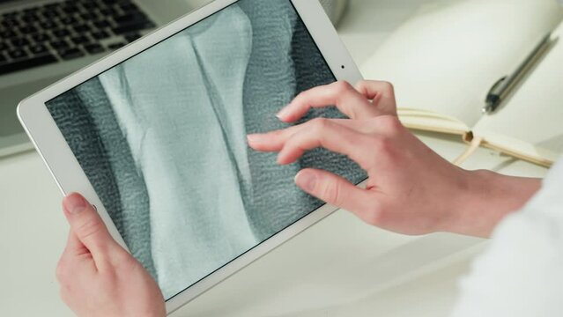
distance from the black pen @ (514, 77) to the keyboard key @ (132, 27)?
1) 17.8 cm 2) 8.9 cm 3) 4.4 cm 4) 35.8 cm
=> 4)
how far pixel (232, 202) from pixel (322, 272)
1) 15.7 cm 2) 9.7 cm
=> 2)
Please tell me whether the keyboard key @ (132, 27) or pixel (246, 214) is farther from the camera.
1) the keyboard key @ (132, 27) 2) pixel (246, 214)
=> 1)
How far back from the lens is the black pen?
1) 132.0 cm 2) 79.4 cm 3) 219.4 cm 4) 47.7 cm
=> 1)
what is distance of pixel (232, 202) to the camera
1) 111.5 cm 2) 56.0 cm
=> 1)
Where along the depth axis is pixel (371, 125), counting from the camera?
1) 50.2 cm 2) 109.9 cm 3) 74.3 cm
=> 2)
